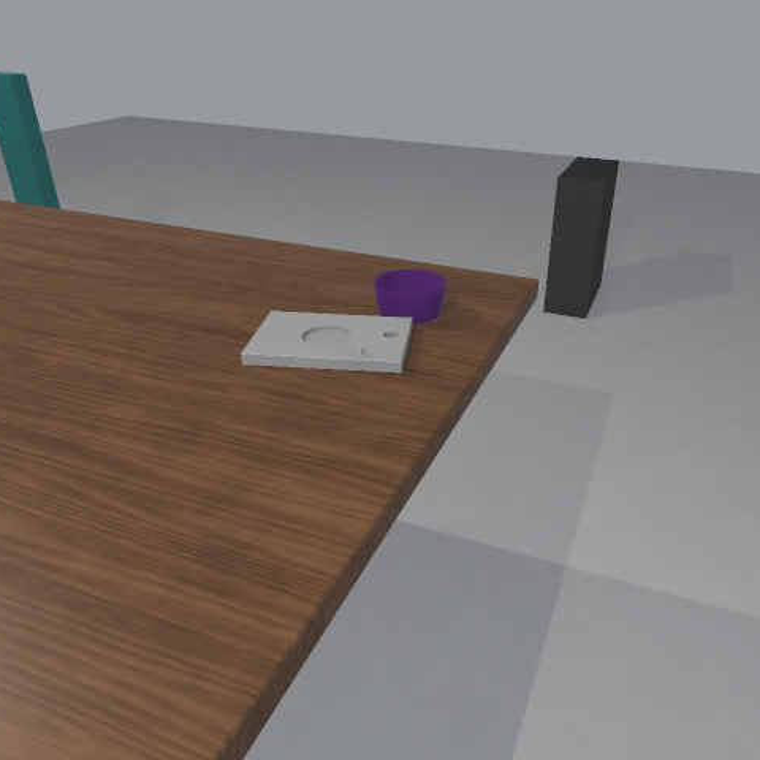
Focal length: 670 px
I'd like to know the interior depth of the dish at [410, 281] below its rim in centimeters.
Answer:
3.2 cm.
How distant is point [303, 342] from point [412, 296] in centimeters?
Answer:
14.1 cm.
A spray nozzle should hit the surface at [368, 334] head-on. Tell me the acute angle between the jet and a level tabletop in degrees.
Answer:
90°.
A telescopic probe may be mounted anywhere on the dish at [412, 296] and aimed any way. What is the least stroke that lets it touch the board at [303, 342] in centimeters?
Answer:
0.8 cm.
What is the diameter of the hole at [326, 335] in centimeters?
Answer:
5.4 cm.
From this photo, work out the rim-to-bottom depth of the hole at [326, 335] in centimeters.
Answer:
0.4 cm.
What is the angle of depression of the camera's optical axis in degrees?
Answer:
30°.
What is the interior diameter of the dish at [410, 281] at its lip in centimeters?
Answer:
8.2 cm.
